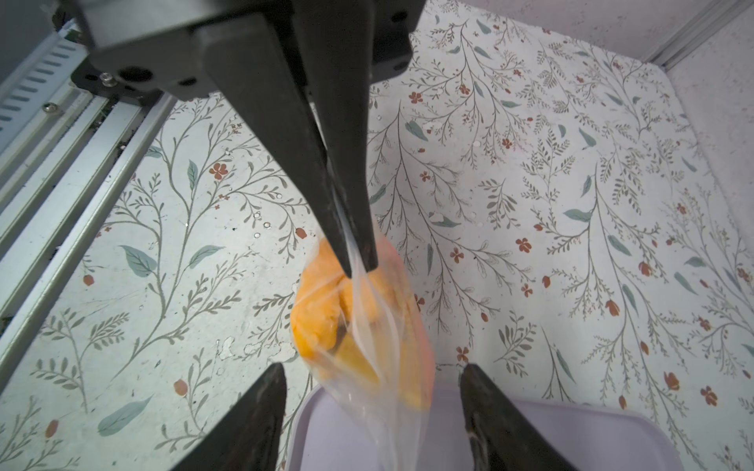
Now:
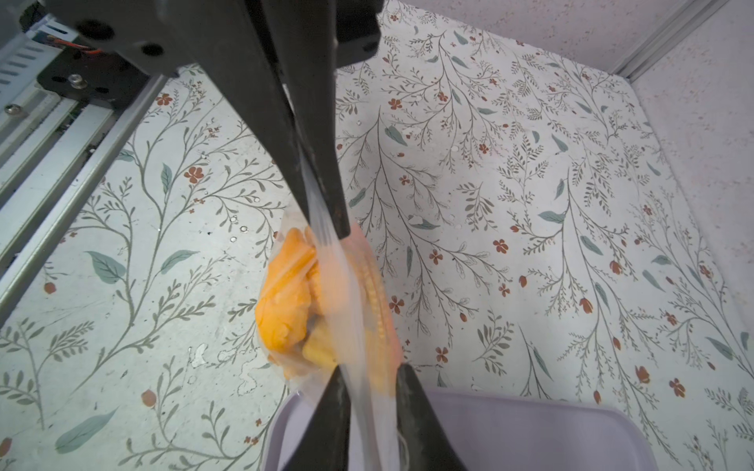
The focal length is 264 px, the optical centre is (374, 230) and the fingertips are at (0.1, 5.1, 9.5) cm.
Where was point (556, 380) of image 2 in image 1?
[580, 383]
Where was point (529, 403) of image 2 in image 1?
[553, 406]
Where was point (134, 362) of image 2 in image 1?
[166, 353]
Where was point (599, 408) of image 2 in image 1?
[625, 414]
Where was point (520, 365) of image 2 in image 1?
[542, 367]
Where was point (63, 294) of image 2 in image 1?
[100, 286]
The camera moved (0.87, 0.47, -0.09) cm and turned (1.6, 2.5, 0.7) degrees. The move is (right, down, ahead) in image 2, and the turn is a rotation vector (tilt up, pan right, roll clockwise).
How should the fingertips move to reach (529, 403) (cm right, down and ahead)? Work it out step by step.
Same point in image 1: (553, 406)
Lens distortion: small, but non-square pixels can throw off triangulation
Depth ≈ 22.4 cm
Right of the camera ≈ 13.3 cm
Down from the camera ≈ 13.7 cm
Offset = (right, down, depth) − fingertips = (13.3, 13.7, 22.4) − (0.1, 5.1, 9.5) = (13.2, 8.6, 12.9) cm
Would closing now pinch that exact spot? no
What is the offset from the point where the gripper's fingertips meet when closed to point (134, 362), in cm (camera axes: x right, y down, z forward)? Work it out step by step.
Same point in image 1: (166, 353)
Lens distortion: small
Corrected for the turn = (166, 353) rotated by (-1.6, -2.5, -0.7) degrees = (145, 370)
Disparity in x = 145 − 134 = 11 px
Pixels from centre = 145 − 374 = -229 px
Depth = (focal length × move right − pixels from centre × move ahead) / disparity = (264 × 0.87 − (-229) × (-0.09)) / 11 = (229.68 − 20.61) / 11 = 209.07 / 11 = 19.0 cm
Right of the camera ≈ -17.4 cm
Down from the camera ≈ 8.9 cm
Offset = (right, down, depth) − fingertips = (-17.4, 8.9, 19.0) − (0.1, 5.1, 9.5) = (-17.5, 3.8, 9.5) cm
Would closing now pinch that exact spot? no
